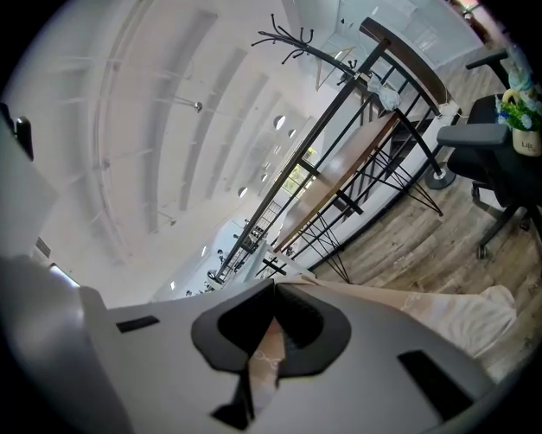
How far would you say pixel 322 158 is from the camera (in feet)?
3.519

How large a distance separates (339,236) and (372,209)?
0.452 meters

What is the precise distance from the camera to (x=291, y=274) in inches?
72.90

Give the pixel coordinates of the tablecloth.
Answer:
[461,312]

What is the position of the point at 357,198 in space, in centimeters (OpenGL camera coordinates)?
(88.4, 19.0, -118.5)

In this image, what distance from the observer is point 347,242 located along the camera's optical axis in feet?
4.080

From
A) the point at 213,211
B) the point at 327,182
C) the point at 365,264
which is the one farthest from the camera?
the point at 213,211

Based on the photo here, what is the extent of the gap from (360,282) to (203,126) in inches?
177.27

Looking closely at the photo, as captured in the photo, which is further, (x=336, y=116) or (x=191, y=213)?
(x=191, y=213)

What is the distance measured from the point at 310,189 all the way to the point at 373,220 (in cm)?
74.3

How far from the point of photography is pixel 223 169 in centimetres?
487.7

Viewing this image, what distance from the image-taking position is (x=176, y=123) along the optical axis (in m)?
2.168

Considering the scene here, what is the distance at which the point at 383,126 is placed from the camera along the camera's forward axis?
14.79 inches

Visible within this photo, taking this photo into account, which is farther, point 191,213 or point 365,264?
point 191,213

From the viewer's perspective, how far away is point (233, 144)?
4.408m

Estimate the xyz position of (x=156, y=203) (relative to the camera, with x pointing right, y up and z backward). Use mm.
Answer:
(-3151, 363, -2954)

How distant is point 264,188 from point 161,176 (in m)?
5.683

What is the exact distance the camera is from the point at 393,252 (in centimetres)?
73.5
